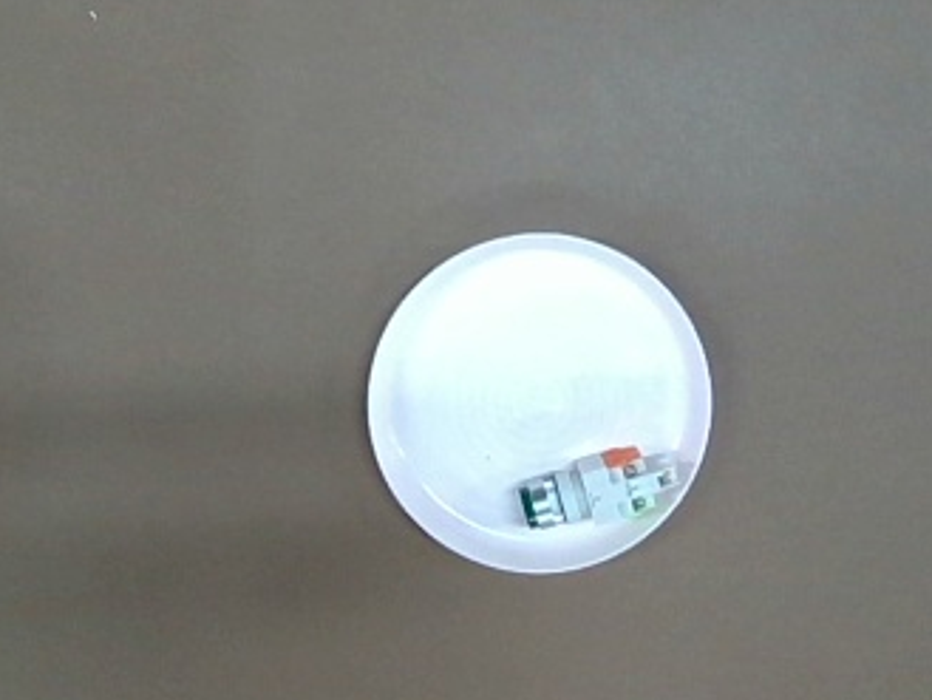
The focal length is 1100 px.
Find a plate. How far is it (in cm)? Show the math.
Position in the image: (536, 355)
Endpoints: (369, 403), (709, 403)
Apparent size = 709 - 369 = 340 px
Actual size ≈ 18.4 cm
Depth = focal length · actual size / apparent size = 1100 · 18.4 / 340 = 59.5 cm
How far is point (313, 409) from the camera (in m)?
0.611
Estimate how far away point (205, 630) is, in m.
0.625
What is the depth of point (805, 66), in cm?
58.3
